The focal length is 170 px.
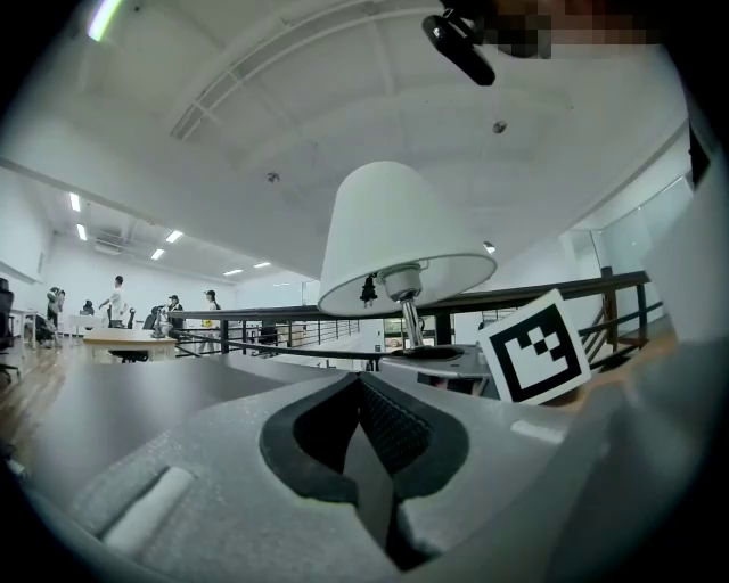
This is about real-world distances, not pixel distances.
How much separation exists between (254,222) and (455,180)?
418.9cm

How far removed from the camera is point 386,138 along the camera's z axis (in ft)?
7.37

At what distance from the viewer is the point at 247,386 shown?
1.418ft

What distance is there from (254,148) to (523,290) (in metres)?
3.66

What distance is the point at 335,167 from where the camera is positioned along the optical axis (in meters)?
2.81

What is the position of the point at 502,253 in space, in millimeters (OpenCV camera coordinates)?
(4927, -1292, 5015)

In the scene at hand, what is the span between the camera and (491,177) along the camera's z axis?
276.6 centimetres

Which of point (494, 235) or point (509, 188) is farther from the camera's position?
point (494, 235)

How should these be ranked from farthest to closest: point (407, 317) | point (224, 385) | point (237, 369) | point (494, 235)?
point (494, 235) > point (237, 369) > point (224, 385) > point (407, 317)

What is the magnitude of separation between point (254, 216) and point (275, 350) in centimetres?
311.8

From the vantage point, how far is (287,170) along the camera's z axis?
2.68 metres

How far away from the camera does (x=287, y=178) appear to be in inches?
113.24

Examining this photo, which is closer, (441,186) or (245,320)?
(245,320)

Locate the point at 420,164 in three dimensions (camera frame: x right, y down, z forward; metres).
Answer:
(1.107, -2.402, 2.769)

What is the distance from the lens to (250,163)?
90.69 inches

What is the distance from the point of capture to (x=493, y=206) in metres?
3.58

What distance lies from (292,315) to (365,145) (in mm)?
3013
